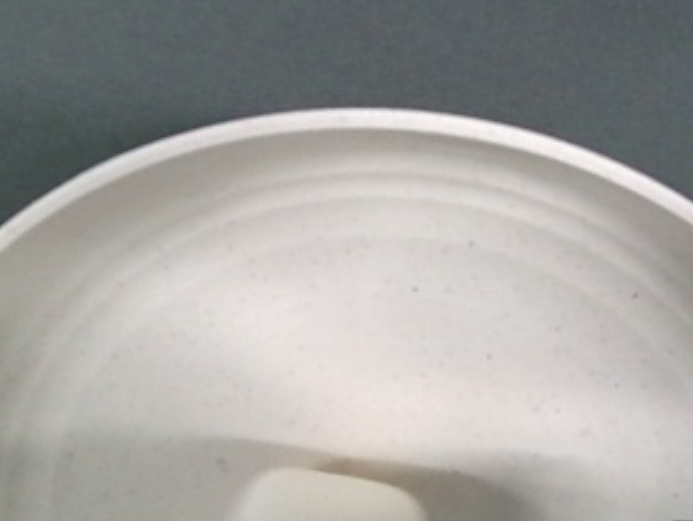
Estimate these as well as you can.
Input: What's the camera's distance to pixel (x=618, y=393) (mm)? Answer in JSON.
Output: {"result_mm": 172}
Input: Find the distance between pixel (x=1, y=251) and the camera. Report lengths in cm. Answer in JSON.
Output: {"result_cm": 16.0}
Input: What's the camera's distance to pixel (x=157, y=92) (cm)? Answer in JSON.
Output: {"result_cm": 17.4}
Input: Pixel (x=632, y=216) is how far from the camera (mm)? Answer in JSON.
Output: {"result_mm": 152}
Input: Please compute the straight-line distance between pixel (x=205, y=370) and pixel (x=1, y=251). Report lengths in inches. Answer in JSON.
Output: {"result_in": 1.7}
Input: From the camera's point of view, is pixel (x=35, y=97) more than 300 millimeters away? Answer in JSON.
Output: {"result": false}
